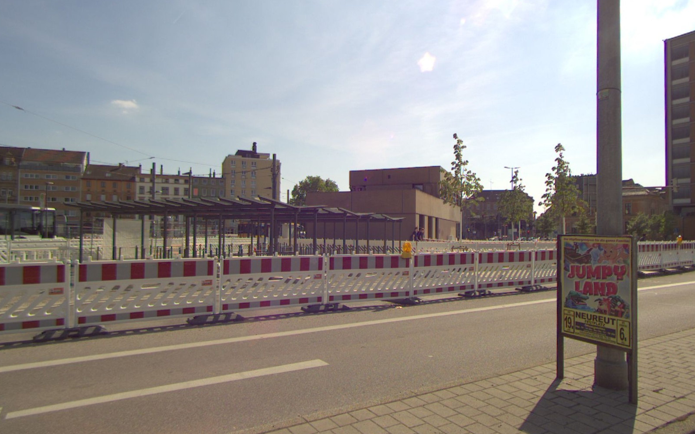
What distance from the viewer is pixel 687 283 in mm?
11923

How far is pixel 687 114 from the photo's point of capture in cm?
8078

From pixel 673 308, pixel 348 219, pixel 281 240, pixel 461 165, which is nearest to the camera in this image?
pixel 673 308

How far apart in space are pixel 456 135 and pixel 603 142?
1634 centimetres

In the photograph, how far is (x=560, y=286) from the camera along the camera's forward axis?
3.90 metres

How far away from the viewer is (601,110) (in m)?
3.79

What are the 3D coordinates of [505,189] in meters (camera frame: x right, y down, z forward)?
(10.28, -1.73, 28.18)

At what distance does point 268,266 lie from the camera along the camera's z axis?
7.95m

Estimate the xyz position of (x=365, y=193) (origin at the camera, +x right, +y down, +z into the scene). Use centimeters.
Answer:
(136, -169, 3283)

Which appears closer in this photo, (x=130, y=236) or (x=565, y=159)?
(x=130, y=236)

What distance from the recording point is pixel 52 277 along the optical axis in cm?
612

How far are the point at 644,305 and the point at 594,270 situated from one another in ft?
20.5

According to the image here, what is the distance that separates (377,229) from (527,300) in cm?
2335

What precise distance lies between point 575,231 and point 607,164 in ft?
2.02

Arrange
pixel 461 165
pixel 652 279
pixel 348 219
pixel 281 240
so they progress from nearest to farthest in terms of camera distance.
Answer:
pixel 652 279 → pixel 461 165 → pixel 281 240 → pixel 348 219

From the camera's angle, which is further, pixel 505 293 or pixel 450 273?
pixel 450 273

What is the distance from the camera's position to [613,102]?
12.4 feet

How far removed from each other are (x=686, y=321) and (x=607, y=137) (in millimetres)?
3971

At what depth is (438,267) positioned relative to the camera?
51.8 feet

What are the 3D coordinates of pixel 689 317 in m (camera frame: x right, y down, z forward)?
(5.10, 1.45, 6.53)

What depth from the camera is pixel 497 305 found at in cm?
857

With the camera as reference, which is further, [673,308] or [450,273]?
[450,273]

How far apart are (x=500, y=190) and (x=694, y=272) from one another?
13.9 m
